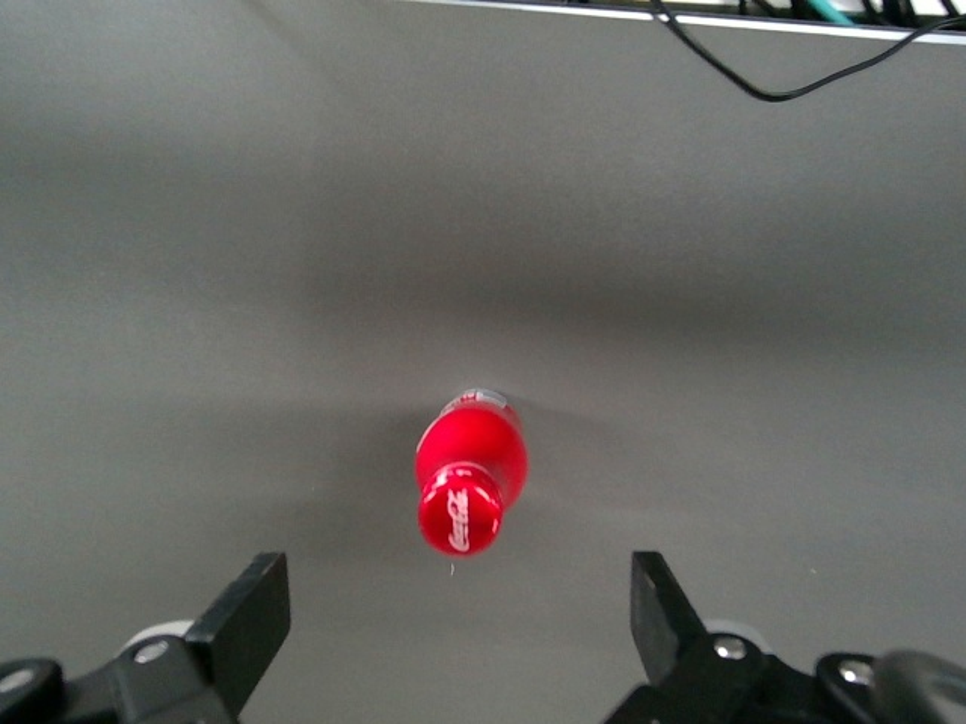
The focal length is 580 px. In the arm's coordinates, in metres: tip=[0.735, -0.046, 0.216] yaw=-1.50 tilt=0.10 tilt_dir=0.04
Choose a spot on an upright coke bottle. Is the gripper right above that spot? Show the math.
Upright coke bottle: pixel (473, 475)
Where the gripper would land: (461, 515)
Gap right in the image ~ 0.004 m
Gap up in the image ~ 0.012 m
Image right, in the arm's axes = (cos(yaw), sin(yaw)) = (cos(-1.50), sin(-1.50)) = (0.071, -0.997)
Image up, in the arm's axes = (-sin(yaw), cos(yaw)) = (0.997, 0.071)
Move = gap right * image right + gap up * image up = 0.004 * (0.071, -0.997) + 0.012 * (0.997, 0.071) = (0.012, -0.003) m
New position = tip + move = (0.735, -0.046) + (0.012, -0.003) = (0.747, -0.049) m
Length of the move = sqrt(0.012**2 + (-0.003)**2) = 0.012 m
Lined up (within 0.02 m)? 0.012 < 0.02, so yes
